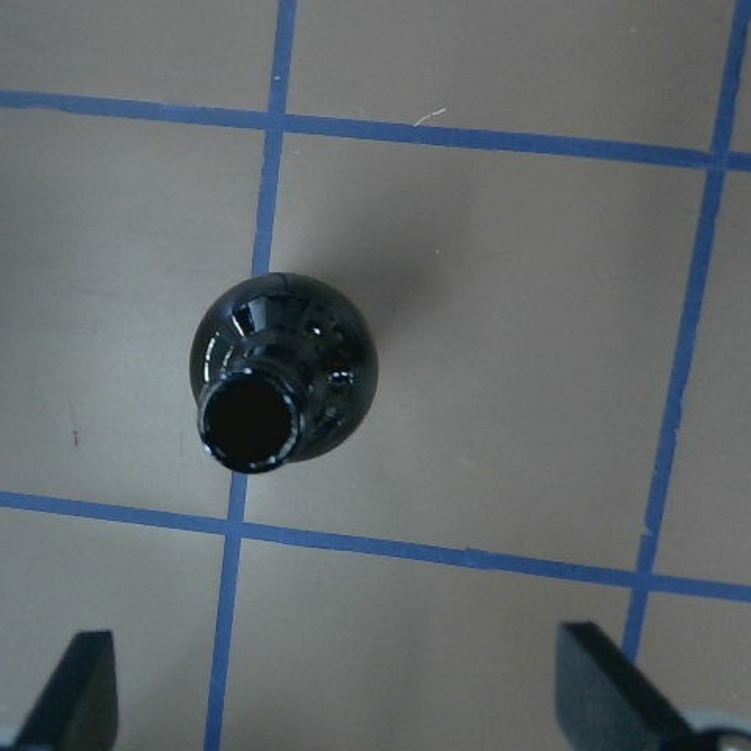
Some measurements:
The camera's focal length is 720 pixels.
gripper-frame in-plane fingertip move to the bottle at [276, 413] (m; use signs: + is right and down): [-0.012, -0.048]
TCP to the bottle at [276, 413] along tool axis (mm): 20
